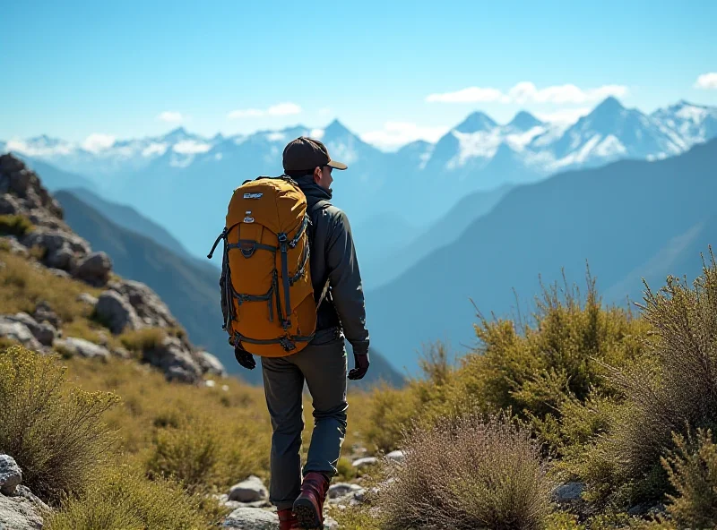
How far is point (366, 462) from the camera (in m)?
8.27
